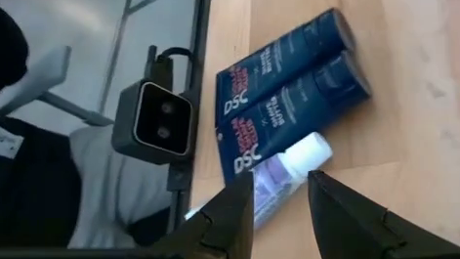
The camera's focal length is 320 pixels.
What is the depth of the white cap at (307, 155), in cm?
16.0
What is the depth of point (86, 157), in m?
0.626
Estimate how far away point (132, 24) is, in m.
2.063
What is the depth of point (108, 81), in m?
1.962
